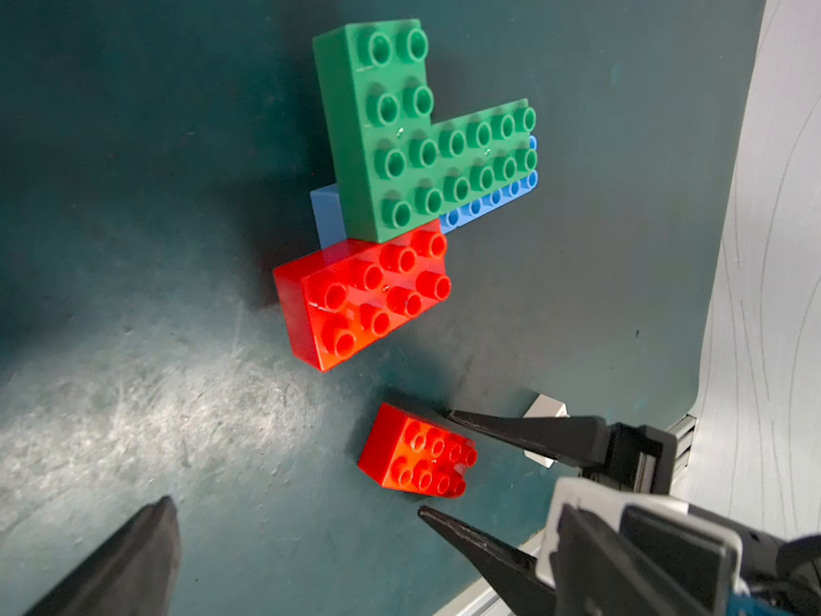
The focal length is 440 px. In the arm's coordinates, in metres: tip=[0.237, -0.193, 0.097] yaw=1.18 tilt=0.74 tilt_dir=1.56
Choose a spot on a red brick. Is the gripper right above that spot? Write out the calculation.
Red brick: pixel (358, 299)
Going straight down, the gripper lands at: (216, 397)
Gap right in the image: about 0.035 m
Gap up in the image: about 0.036 m
Image right, in the arm's axes = (cos(yaw), sin(yaw)) = (cos(1.18), sin(1.18)) = (0.381, 0.925)
Image up, in the arm's axes = (-sin(yaw), cos(yaw)) = (-0.925, 0.381)
Move = gap right * image right + gap up * image up = 0.035 * (0.381, 0.925) + 0.036 * (-0.925, 0.381) = (-0.020, 0.046) m
Goal = tip + move = (0.237, -0.193) + (-0.020, 0.046) = (0.217, -0.147) m
Distance to move = sqrt((-0.020)^2 + 0.046^2) = 0.050 m
Lined up (within 0.02 m)? 0.050 >= 0.02, so no
